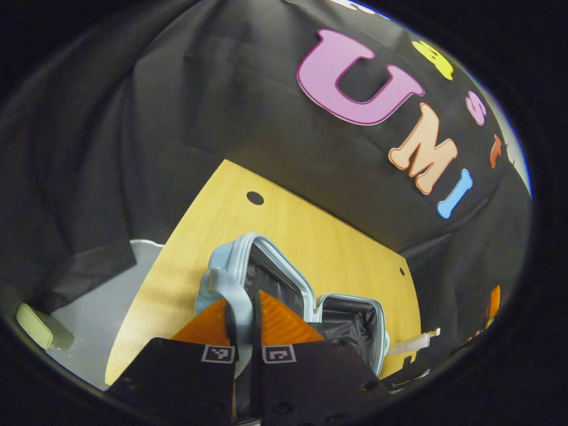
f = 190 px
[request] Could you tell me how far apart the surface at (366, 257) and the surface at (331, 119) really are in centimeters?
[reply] 54
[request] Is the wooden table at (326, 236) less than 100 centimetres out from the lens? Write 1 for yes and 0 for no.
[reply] 1
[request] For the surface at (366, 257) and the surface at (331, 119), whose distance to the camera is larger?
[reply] surface at (366, 257)
